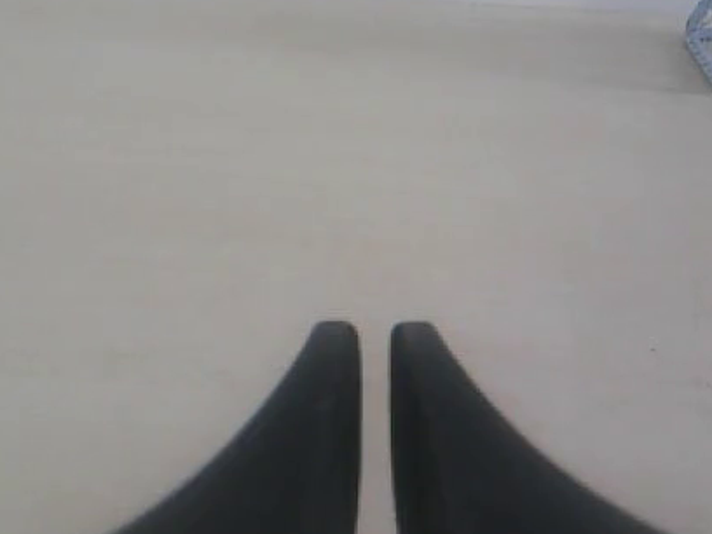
- the spot at pixel (494,70) depth value: 57.5cm
- the spot at pixel (634,213) depth value: 45.2cm
- the spot at pixel (672,377) or the spot at pixel (569,42) farther away: the spot at pixel (569,42)
- depth at the spot at pixel (318,100): 53.3cm
